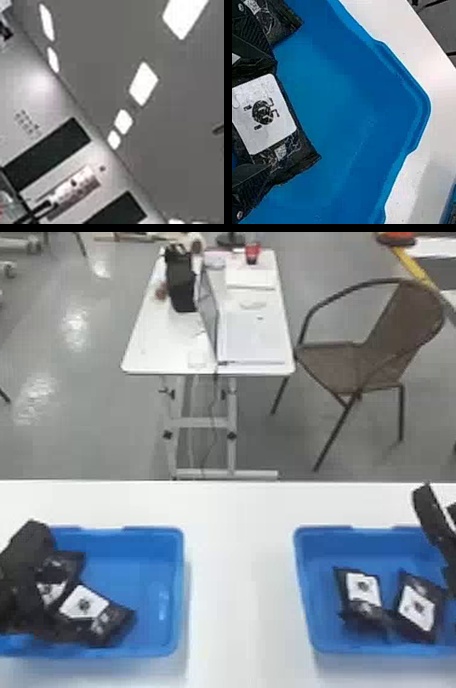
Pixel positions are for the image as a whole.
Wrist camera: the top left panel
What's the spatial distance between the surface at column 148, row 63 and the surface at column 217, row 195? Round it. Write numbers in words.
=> Two hundred three centimetres
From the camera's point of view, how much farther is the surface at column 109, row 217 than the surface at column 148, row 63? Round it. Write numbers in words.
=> Four hundred forty-five centimetres
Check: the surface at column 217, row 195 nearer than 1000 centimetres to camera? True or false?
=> True
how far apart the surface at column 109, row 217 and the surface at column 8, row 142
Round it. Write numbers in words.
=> Two hundred seventy-six centimetres
